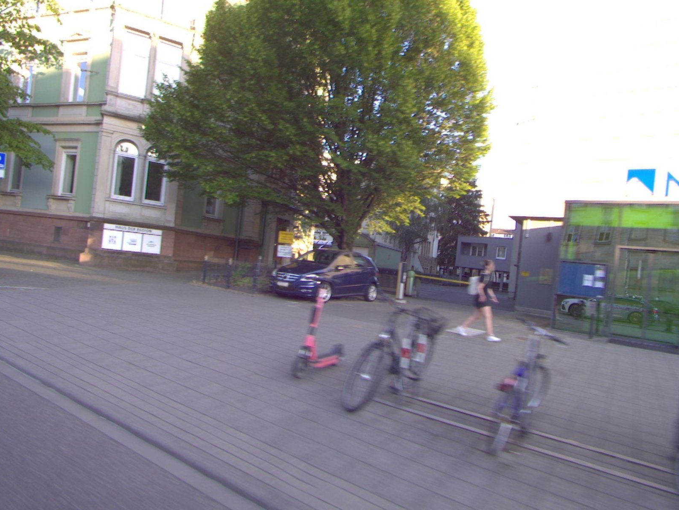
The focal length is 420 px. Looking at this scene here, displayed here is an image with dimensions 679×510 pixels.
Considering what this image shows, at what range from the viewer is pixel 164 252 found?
1750 cm

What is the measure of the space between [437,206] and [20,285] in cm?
4105

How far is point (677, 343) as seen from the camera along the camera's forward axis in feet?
35.4

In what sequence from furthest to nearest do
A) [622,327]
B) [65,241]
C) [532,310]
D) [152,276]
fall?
[65,241] > [532,310] > [152,276] > [622,327]

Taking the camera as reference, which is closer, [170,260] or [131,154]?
[170,260]

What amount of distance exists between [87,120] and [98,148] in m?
1.45

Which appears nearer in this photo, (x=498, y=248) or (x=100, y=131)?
(x=100, y=131)

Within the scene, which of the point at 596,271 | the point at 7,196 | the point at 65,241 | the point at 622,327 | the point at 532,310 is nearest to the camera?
the point at 596,271

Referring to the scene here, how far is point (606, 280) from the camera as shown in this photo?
11.4 m

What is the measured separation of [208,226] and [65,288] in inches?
408

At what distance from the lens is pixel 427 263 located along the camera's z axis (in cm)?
6106

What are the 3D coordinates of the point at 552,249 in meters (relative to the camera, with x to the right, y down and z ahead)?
(8.84, -0.21, 16.88)

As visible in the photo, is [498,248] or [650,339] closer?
[650,339]

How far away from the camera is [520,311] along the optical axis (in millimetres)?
17433

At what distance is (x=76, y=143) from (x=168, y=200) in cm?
489

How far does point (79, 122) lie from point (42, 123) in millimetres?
2203

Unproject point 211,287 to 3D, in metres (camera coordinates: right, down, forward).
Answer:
(-4.11, 1.02, 13.77)

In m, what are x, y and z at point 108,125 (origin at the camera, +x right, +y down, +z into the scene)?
(-8.80, -4.75, 16.71)

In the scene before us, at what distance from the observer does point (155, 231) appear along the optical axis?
17326mm

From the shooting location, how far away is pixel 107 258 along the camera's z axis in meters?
16.6

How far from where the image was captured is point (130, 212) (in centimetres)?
1713

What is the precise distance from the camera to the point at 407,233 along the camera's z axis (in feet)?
156

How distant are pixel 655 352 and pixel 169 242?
16746mm
